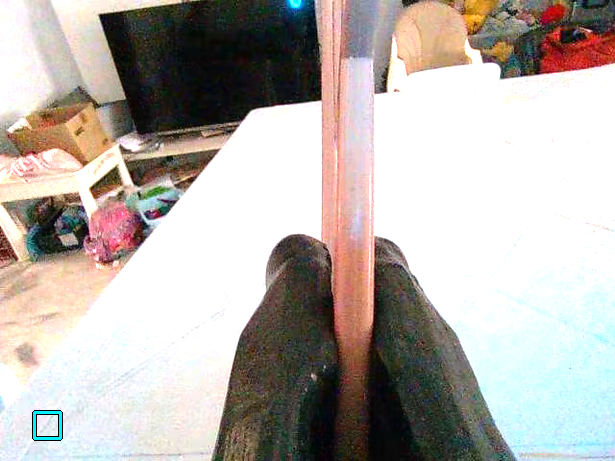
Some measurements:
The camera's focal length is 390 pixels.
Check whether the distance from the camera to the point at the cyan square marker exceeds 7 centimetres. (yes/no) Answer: yes
